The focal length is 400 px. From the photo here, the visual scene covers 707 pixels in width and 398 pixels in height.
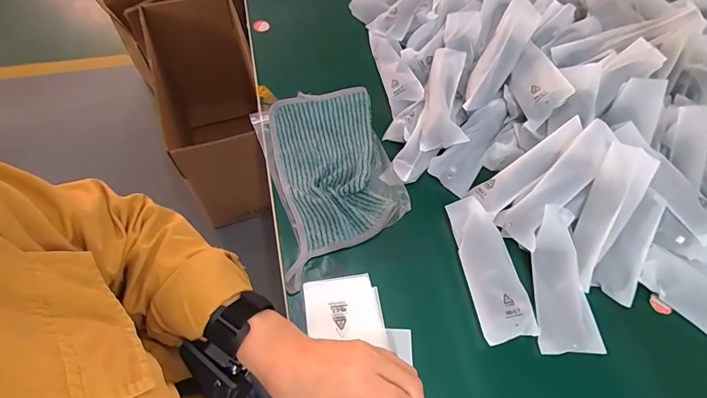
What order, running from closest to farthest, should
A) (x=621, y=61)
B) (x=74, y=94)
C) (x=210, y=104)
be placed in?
(x=621, y=61)
(x=210, y=104)
(x=74, y=94)

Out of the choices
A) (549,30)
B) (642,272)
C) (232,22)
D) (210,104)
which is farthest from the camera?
(210,104)

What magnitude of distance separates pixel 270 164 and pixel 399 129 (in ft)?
0.55

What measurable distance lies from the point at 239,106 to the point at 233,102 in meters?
0.03

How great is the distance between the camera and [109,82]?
1.55 meters

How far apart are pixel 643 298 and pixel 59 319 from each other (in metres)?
0.55

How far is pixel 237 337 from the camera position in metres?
0.32

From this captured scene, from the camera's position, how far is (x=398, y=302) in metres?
0.42

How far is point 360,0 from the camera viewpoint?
0.63 meters

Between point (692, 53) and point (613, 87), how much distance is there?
11.9 cm

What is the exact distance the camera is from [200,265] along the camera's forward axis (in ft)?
1.13

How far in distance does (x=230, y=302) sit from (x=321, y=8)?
523 millimetres

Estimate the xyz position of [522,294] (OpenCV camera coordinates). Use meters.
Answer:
(0.179, 0.100, 0.419)

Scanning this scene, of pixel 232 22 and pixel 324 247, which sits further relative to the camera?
pixel 232 22

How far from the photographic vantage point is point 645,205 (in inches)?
16.70

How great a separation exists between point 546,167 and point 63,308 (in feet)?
1.50

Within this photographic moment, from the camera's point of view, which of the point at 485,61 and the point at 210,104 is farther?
the point at 210,104

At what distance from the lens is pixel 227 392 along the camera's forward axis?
1.070 ft

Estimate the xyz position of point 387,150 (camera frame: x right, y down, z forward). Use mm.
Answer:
(44, -64, 518)

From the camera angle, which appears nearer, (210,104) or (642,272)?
(642,272)

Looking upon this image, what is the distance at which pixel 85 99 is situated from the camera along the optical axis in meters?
1.60

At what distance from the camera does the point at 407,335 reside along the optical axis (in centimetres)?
41.0

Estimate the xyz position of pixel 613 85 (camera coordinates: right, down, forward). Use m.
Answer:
(0.315, -0.138, 0.480)
